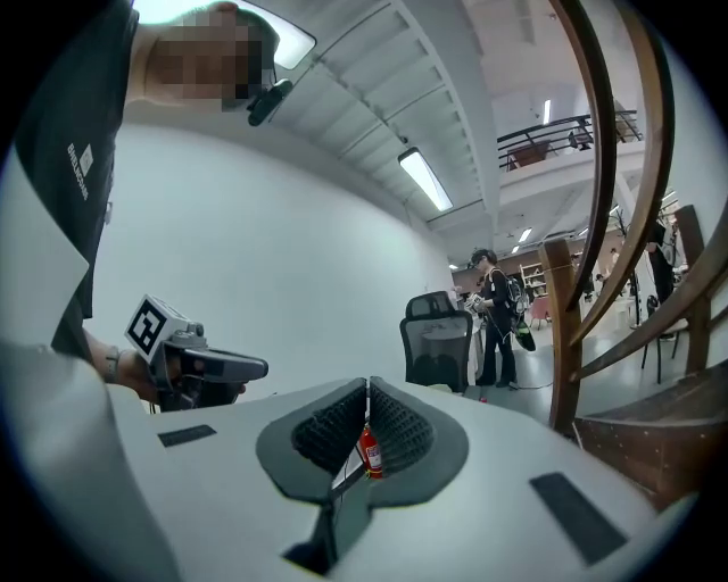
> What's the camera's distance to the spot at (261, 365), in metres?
0.187 metres.
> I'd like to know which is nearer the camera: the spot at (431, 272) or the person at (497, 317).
The person at (497, 317).
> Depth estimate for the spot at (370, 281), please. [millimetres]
1449 millimetres.
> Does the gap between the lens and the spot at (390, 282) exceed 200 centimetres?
Nope.
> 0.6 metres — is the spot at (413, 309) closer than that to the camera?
Nope.
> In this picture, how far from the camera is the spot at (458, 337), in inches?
39.8 inches.
